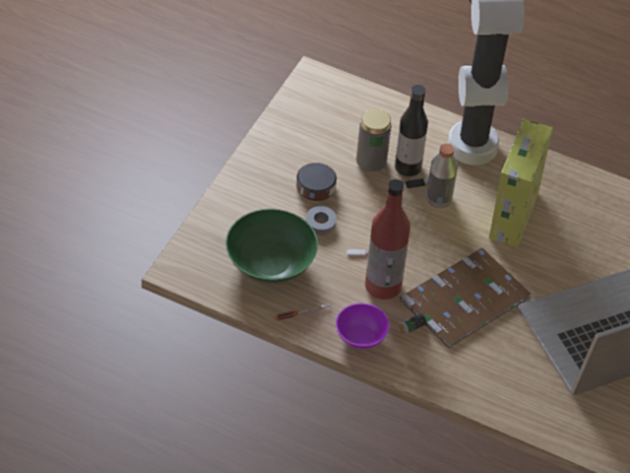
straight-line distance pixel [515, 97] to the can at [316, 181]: 1.38 m
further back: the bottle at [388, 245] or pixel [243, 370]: pixel [243, 370]
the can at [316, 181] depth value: 3.75 m
